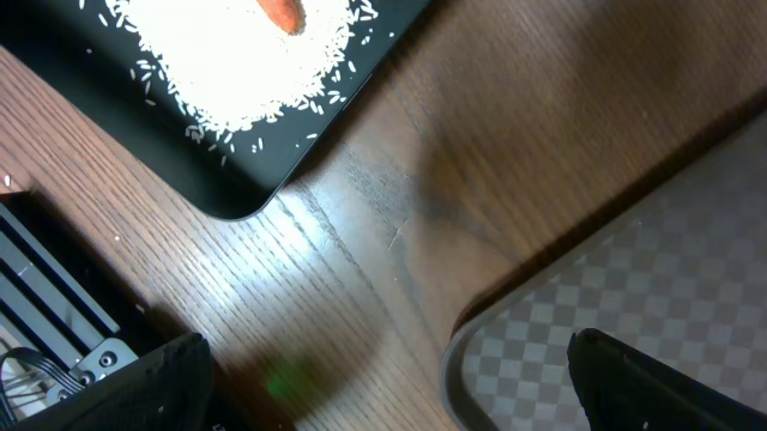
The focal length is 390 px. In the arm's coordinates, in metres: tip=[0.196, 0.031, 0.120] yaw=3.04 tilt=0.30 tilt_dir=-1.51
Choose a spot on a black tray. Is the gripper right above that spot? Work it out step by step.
Black tray: pixel (80, 54)
Where the gripper would land: (396, 238)
Gap right in the image ≈ -0.180 m
Gap up in the image ≈ 0.103 m
Image right, in the arm's axes = (cos(yaw), sin(yaw)) = (cos(3.04), sin(3.04)) = (-0.995, 0.101)
Image up, in the arm's axes = (-sin(yaw), cos(yaw)) = (-0.101, -0.995)
Move = gap right * image right + gap up * image up = -0.180 * (-0.995, 0.101) + 0.103 * (-0.101, -0.995) = (0.169, -0.121) m
New position = tip + move = (0.196, 0.031) + (0.169, -0.121) = (0.365, -0.090) m
Length of the move = sqrt(0.169^2 + (-0.121)^2) = 0.208 m
Lined up (within 0.02 m)? 0.208 >= 0.02, so no
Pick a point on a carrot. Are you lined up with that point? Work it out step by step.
Carrot: pixel (285, 19)
Where the gripper would land: (396, 238)
Gap right in the image ≈ -0.058 m
Gap up in the image ≈ 0.116 m
Image right, in the arm's axes = (cos(yaw), sin(yaw)) = (cos(3.04), sin(3.04)) = (-0.995, 0.101)
Image up, in the arm's axes = (-sin(yaw), cos(yaw)) = (-0.101, -0.995)
Move = gap right * image right + gap up * image up = -0.058 * (-0.995, 0.101) + 0.116 * (-0.101, -0.995) = (0.046, -0.121) m
New position = tip + move = (0.196, 0.031) + (0.046, -0.121) = (0.242, -0.090) m
Length of the move = sqrt(0.046^2 + (-0.121)^2) = 0.129 m
Lined up (within 0.02 m)? 0.129 >= 0.02, so no
